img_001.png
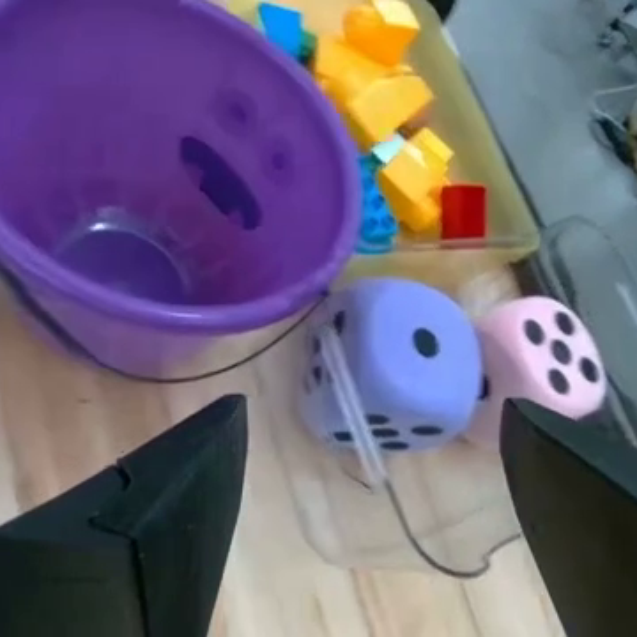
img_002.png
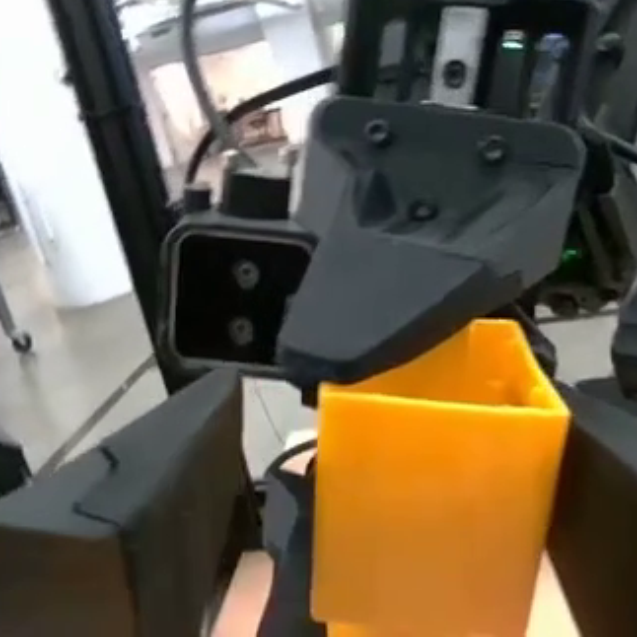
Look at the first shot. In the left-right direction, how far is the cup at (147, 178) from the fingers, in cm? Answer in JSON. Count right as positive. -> {"right_cm": -11.1}
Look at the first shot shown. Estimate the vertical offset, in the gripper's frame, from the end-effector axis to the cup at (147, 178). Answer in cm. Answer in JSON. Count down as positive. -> {"down_cm": -1.6}
